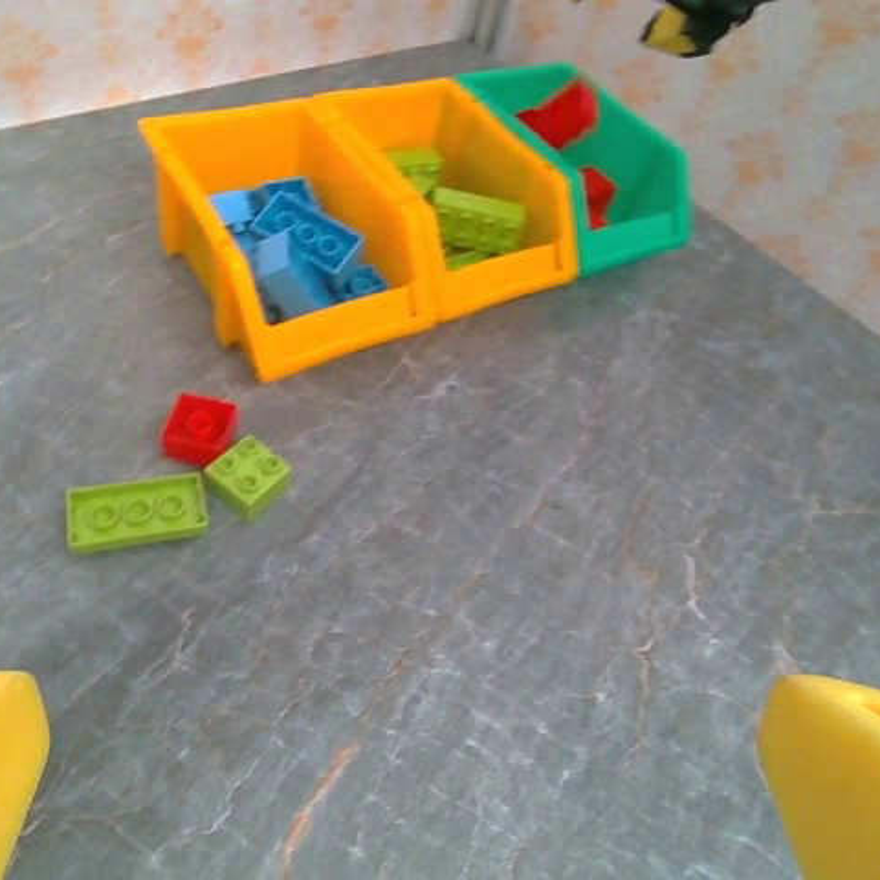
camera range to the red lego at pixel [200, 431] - 0.37 m
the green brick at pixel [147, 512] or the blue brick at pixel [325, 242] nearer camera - The green brick
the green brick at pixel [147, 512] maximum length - 0.06 m
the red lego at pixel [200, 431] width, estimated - 0.04 m
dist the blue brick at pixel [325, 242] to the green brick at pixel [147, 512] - 0.20 m
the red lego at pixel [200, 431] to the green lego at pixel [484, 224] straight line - 0.25 m
